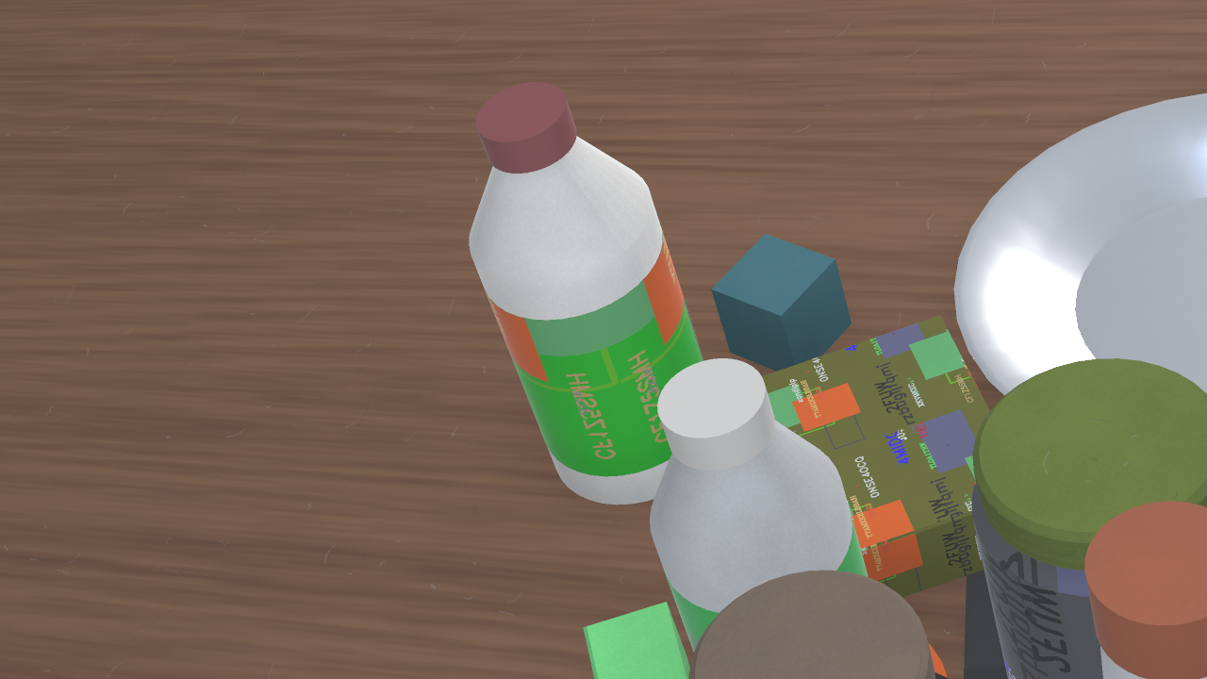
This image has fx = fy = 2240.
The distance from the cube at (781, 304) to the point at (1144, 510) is 37 cm.
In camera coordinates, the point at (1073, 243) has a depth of 81 cm.
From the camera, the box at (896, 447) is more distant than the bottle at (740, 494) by 12 cm.
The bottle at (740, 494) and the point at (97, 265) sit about 45 cm from each other.
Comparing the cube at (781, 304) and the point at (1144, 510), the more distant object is the cube at (781, 304).
